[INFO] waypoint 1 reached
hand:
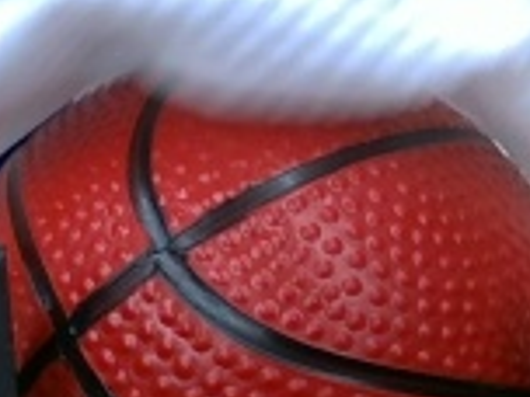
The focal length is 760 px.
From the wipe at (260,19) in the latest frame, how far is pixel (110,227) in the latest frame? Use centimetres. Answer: About 3.9 cm, straight-line.
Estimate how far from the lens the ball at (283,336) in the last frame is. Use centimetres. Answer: I'd estimate 8.4 cm.
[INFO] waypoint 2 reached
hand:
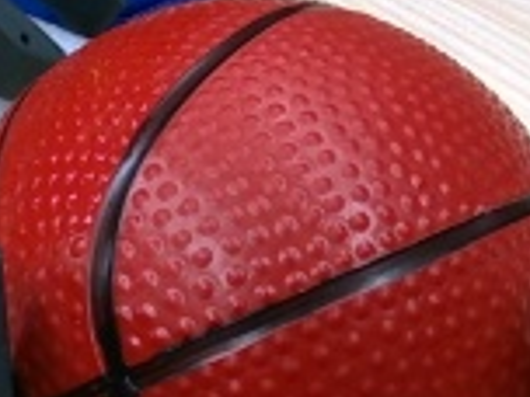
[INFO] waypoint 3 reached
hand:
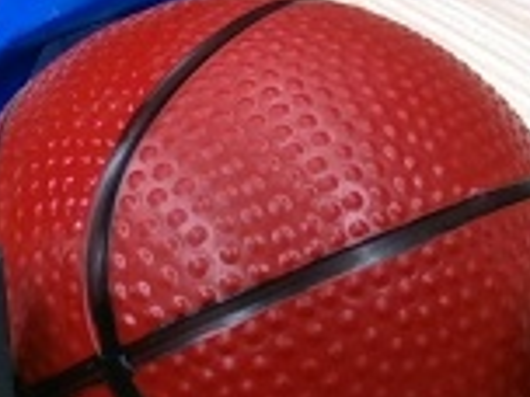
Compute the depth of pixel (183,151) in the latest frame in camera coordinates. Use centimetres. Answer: 8.9 cm, roughly.
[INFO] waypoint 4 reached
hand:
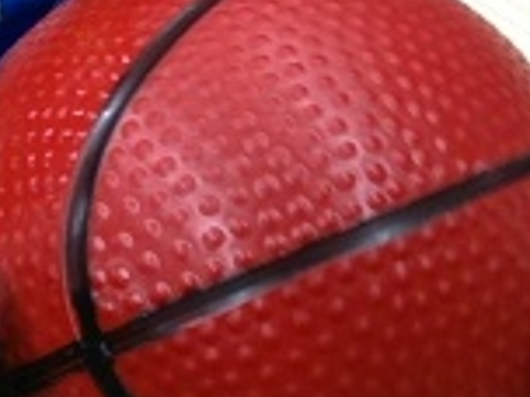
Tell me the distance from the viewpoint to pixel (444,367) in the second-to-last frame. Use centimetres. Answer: Roughly 8.7 cm.
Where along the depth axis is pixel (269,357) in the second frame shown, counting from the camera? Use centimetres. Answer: Looks like 8.3 cm.
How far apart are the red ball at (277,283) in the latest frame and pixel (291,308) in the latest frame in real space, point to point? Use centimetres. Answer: ~0.3 cm
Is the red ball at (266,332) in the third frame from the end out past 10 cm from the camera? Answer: Nope
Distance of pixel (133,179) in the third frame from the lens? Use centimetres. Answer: Roughly 8.8 cm from the viewpoint.
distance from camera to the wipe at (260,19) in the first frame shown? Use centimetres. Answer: I'd estimate 10.9 cm.
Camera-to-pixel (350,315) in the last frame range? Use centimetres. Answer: 8.1 cm from the camera.
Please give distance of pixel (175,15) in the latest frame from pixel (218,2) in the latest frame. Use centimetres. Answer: 0.5 cm
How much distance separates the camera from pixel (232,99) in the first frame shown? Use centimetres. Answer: Roughly 11.3 cm.
